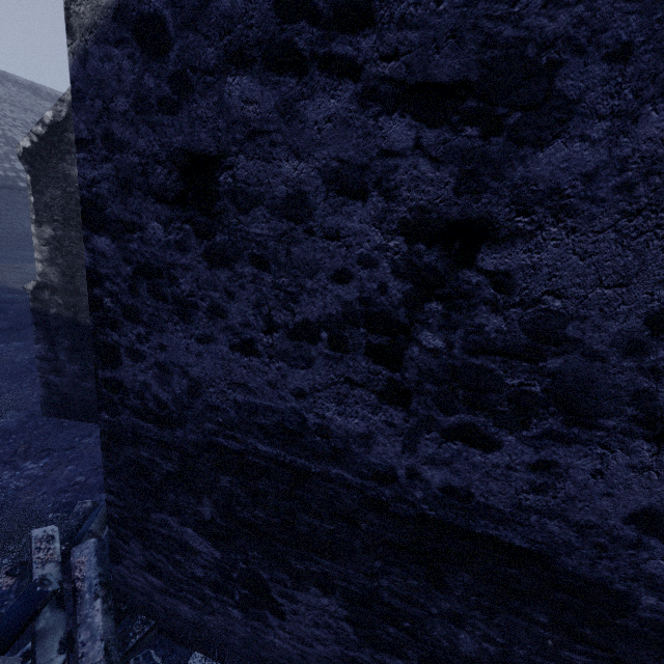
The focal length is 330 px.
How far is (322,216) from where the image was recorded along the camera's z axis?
61.3 inches

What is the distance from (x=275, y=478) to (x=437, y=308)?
1.44m

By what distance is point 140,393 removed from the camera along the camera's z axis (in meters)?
2.28

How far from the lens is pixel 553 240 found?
4.22ft

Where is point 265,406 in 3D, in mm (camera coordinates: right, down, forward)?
(-395, 438, 1960)

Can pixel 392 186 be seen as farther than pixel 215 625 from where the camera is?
No

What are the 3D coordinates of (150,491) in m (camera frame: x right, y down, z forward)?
(-1.38, 1.21, 2.53)

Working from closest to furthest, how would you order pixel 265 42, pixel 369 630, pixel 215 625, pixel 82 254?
pixel 265 42, pixel 369 630, pixel 215 625, pixel 82 254

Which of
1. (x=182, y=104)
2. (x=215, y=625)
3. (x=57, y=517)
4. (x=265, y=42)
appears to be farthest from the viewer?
(x=57, y=517)

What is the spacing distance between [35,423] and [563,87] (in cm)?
739

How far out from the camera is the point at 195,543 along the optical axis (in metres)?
2.52

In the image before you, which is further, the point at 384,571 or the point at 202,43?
the point at 384,571

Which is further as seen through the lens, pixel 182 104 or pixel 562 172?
pixel 182 104

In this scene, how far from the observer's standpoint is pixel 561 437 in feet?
4.83

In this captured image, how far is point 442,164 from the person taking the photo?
134 centimetres

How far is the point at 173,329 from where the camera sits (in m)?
2.04

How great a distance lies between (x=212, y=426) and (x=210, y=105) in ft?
5.90

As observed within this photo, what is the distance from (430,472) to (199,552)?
196cm

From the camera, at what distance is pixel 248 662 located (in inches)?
108

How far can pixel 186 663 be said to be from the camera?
2.91 m

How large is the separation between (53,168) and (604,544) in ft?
21.1

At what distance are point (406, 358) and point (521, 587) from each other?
4.59 ft

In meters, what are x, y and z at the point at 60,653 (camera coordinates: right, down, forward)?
(-2.15, 2.54, 2.62)
